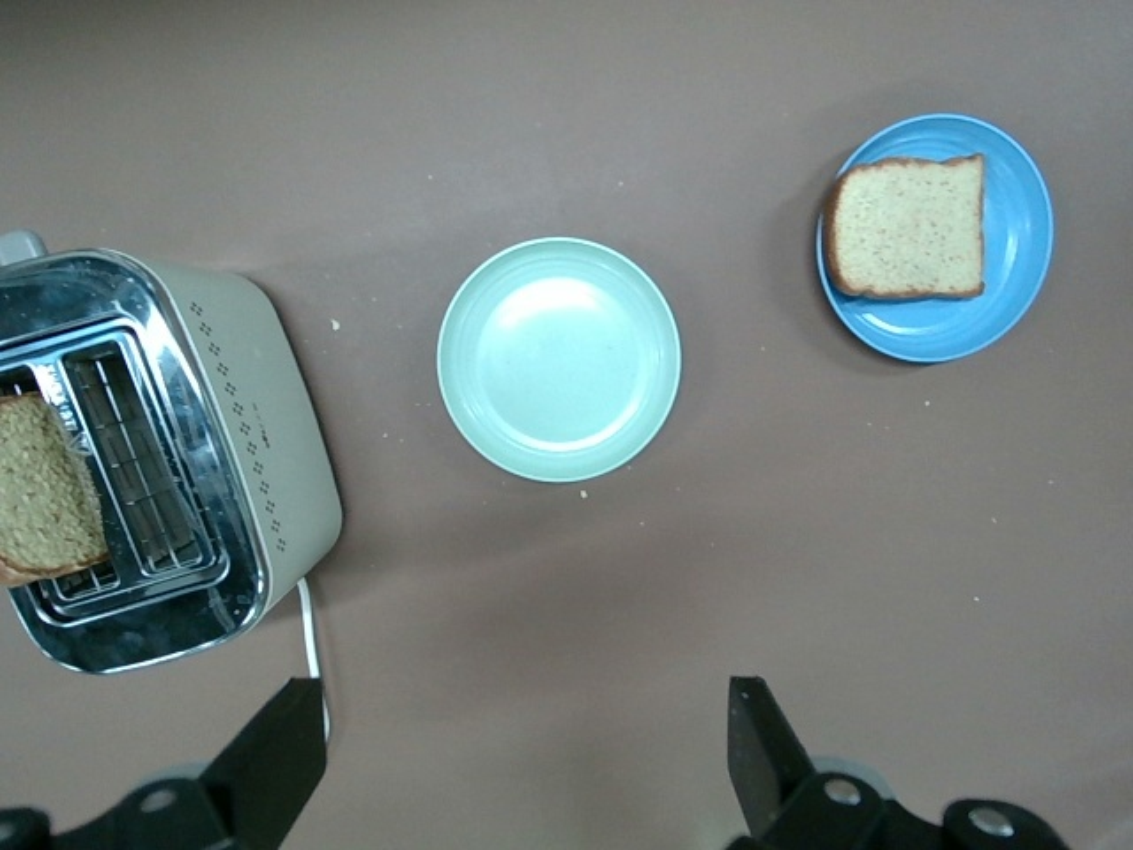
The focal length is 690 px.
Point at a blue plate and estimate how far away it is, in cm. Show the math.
Position in the image: (560, 344)
Opposite edges: (438, 359), (680, 359)
Size in pixels = 680 − 438 = 242 px
Actual size ≈ 19.9 cm
Depth = focal length × actual size ÷ size in pixels = 690 × 19.9 ÷ 242 = 56.7 cm
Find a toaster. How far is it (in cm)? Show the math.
Position in the image: (163, 362)
Opposite edges: (161, 262), (181, 655)
Size in pixels = √((181 − 161)² + (655 − 262)²) = 394 px
Actual size ≈ 24.0 cm
Depth = focal length × actual size ÷ size in pixels = 690 × 24.0 ÷ 394 = 42.0 cm
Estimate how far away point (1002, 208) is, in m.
0.567
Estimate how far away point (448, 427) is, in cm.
58.9
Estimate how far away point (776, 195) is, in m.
0.572
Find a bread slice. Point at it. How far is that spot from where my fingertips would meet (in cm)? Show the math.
Where the fingertips would meet: pixel (529, 692), depth ≈ 16.4 cm
Bread slice: pixel (903, 220), depth ≈ 54.5 cm
Forward = object depth − fingertip depth = 54.5 − 16.4 = 38.1 cm
Right of the fingertips ≈ 27.5 cm
Down from the fingertips ≈ -23.2 cm
Distance = √(forward² + right² + down²) = √(38.1² + 27.5² + (-23.2)²) = 52.4 cm
